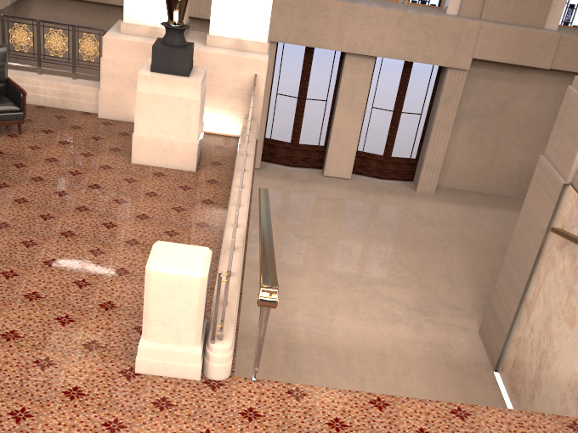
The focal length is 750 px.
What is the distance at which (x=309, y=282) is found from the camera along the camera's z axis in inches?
496

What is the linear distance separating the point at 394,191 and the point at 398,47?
10.0 ft

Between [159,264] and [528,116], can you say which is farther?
[528,116]

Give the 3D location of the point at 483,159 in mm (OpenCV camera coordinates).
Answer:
(4374, -1257, 17415)

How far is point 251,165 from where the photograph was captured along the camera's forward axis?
26.1 ft

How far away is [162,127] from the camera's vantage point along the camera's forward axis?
26.5ft

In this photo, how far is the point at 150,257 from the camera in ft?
15.6

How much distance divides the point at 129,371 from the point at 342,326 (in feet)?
22.5

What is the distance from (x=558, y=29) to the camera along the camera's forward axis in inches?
639

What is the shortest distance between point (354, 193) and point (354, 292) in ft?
14.4

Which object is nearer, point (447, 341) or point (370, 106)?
point (447, 341)

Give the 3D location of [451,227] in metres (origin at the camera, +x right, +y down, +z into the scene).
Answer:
(3.33, 0.25, 15.58)

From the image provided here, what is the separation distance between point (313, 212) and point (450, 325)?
4.29 metres

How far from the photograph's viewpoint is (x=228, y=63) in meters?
9.17

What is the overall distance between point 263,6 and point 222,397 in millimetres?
5672

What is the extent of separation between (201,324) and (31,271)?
6.08 ft

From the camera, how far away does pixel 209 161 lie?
8612 mm

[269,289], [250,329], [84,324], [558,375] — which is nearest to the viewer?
[269,289]

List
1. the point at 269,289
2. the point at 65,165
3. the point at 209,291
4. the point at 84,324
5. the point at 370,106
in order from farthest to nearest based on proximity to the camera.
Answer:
the point at 370,106, the point at 65,165, the point at 209,291, the point at 84,324, the point at 269,289

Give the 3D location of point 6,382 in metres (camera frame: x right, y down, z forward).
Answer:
(-1.80, 1.05, 4.62)

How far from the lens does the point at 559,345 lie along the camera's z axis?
9.14 m

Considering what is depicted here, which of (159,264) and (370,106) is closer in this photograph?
(159,264)

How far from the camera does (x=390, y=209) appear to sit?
1600cm
